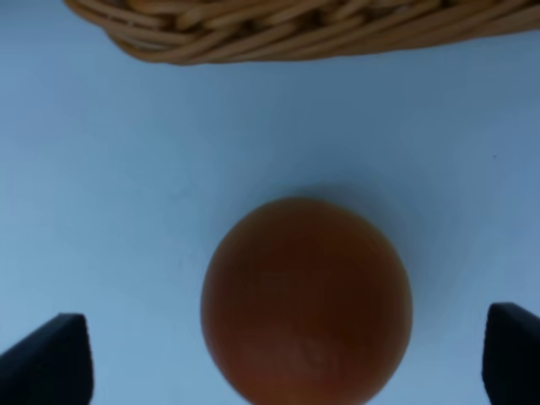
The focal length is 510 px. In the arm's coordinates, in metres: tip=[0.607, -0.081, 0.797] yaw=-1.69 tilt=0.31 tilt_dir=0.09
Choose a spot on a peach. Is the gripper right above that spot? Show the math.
Peach: at (308, 299)
Spot straight below the gripper: (290, 315)
Error right in the picture ≈ 0.005 m
Error up in the picture ≈ 0.004 m
Picture right, in the arm's axes = (cos(yaw), sin(yaw)) = (cos(-1.69), sin(-1.69)) = (-0.119, -0.993)
Picture up, in the arm's axes = (-sin(yaw), cos(yaw)) = (0.993, -0.119)
Move = error right × picture right + error up × picture up = 0.005 × (-0.119, -0.993) + 0.004 × (0.993, -0.119) = (0.003, -0.005) m
Goal = tip + move = (0.607, -0.081) + (0.003, -0.005) = (0.610, -0.086) m
Length of the move = √(0.003² + (-0.005)²) = 0.006 m
Lined up (within 0.02 m)? 0.006 < 0.02, so yes
